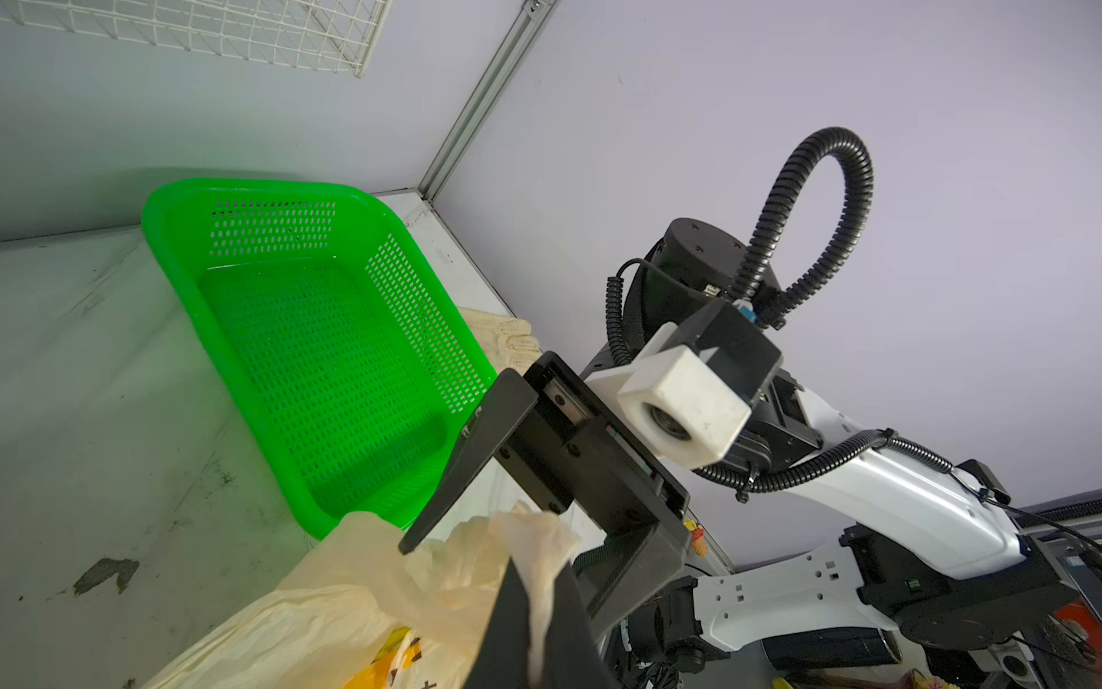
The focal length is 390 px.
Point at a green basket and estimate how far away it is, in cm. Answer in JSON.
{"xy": [353, 367], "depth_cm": 49.2}
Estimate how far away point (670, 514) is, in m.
0.182
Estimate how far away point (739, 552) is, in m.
0.815
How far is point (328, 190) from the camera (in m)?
0.484
